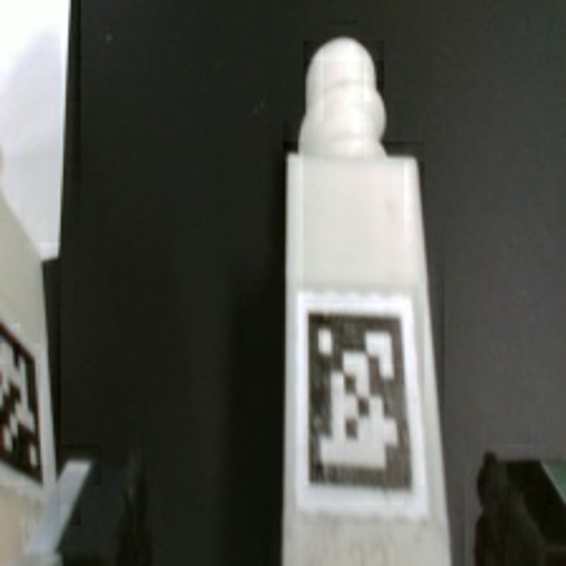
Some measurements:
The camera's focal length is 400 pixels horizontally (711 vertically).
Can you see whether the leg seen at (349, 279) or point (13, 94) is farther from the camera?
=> Point (13, 94)
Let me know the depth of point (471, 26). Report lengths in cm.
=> 14 cm
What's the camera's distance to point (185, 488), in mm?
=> 103 mm
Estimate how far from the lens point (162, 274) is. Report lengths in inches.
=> 5 in
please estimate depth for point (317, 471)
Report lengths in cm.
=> 7 cm
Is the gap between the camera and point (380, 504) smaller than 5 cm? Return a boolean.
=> False
